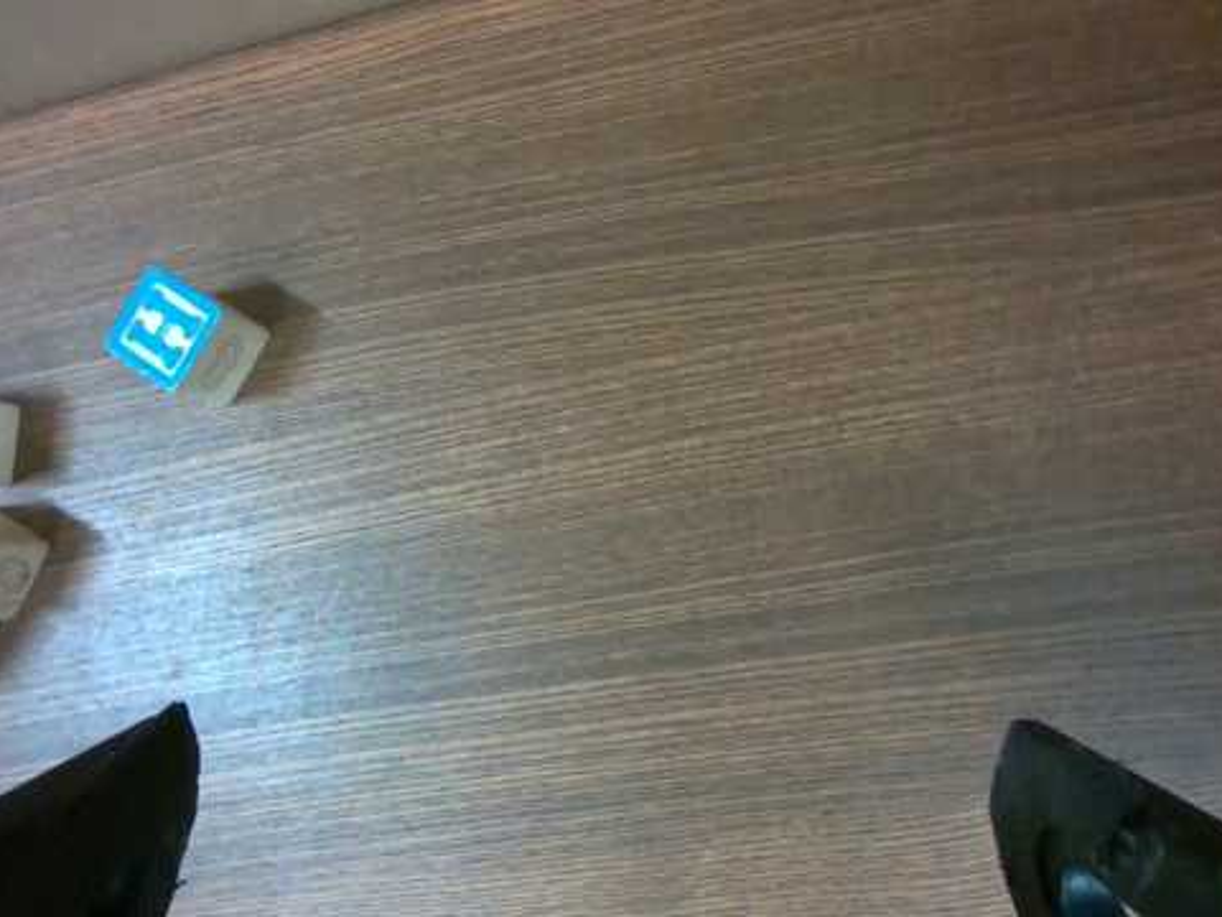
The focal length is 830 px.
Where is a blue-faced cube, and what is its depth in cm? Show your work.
Pixel: (187, 342)
Endpoints: (160, 386), (211, 298)
Apparent size = sqrt((211 - 160)**2 + (386 - 298)**2) = 102 px
Physical size ~ 3.1 cm
Distance = focal length * physical size / apparent size = 830 * 3.1 / 102 = 25.2 cm
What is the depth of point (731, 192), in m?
0.263
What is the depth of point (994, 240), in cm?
25.0
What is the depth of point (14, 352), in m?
0.293
